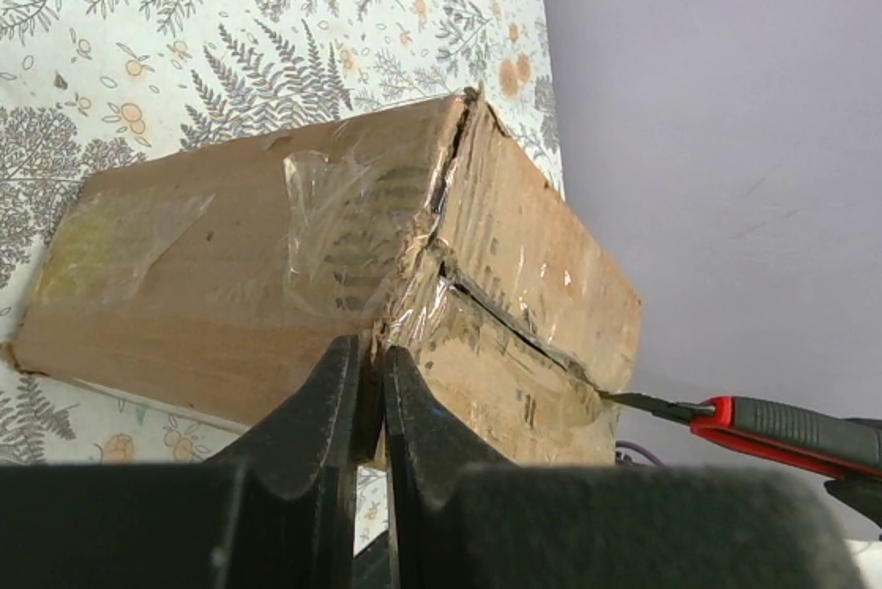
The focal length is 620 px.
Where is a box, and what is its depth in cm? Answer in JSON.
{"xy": [205, 272], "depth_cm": 19.3}
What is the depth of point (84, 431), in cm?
30.3
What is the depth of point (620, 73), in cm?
72.0
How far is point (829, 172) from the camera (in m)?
0.622
